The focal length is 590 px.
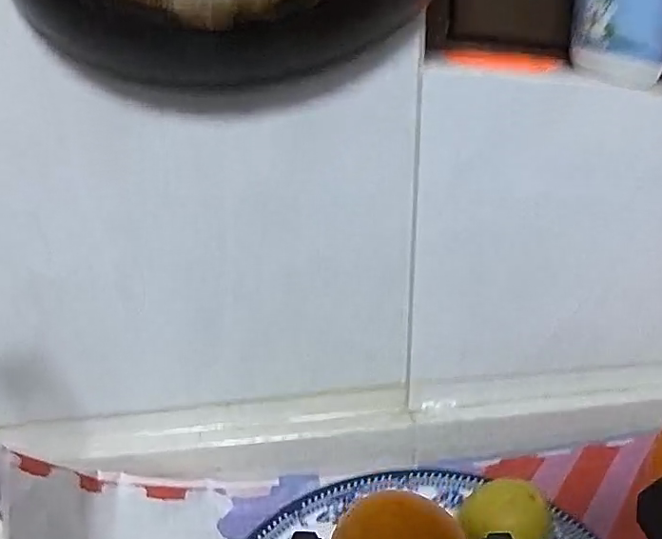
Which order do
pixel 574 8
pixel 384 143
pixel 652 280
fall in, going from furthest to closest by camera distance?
pixel 652 280, pixel 574 8, pixel 384 143

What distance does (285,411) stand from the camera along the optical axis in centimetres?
33.9

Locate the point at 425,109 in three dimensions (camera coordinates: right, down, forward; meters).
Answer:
(0.045, -0.081, 0.285)

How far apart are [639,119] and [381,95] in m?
0.147

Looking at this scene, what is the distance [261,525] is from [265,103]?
0.724 ft

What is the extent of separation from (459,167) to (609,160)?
3.52 inches

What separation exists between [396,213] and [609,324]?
0.525ft

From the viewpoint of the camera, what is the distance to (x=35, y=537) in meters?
0.232

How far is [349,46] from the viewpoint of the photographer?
256 mm

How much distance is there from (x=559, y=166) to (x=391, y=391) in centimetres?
16.5

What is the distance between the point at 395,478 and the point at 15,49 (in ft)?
1.051

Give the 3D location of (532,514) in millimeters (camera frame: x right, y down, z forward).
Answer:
(99, 119, 259)

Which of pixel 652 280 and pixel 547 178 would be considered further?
pixel 652 280

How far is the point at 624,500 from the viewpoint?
1.041 feet

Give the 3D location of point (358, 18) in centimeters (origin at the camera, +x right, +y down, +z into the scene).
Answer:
(0.9, -11.1, 24.1)

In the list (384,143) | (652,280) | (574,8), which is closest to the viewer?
(384,143)

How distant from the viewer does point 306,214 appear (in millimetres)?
299

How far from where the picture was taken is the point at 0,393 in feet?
1.027

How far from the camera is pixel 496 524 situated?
25.7 centimetres

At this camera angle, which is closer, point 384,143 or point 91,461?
point 384,143

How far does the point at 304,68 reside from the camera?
0.859 ft

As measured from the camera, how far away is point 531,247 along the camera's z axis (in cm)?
31.9
